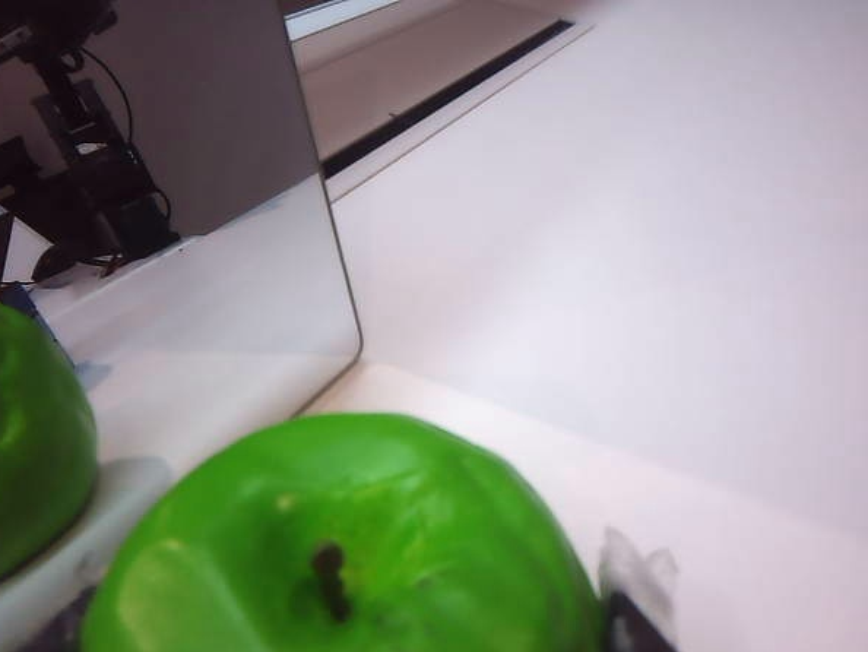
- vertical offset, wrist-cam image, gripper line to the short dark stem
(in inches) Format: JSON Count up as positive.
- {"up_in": 0.4}
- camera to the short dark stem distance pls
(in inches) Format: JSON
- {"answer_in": 3.6}
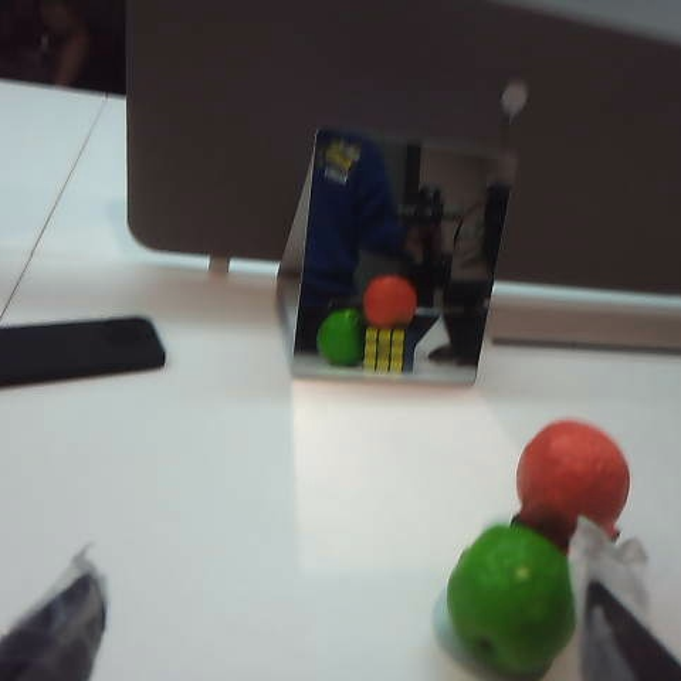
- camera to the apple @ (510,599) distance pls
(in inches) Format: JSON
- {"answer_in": 14.8}
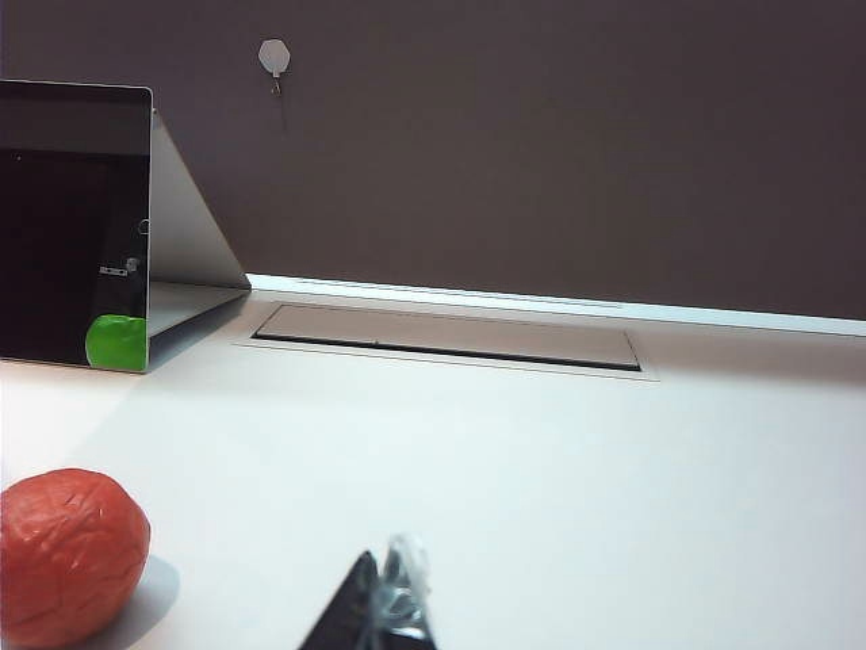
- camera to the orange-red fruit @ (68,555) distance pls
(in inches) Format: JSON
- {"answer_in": 10.1}
